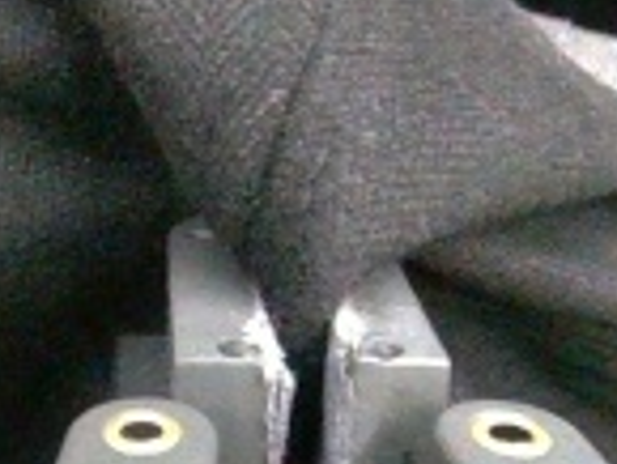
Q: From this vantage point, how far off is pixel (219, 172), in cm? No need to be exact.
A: 9 cm.
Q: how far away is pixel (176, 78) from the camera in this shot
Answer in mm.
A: 84 mm.
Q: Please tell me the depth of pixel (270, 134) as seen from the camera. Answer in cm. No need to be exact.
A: 9 cm.
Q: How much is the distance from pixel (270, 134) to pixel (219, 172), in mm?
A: 6 mm.
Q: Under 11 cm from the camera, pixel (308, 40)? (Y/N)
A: Y.
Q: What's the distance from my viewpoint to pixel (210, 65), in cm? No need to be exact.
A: 8 cm.
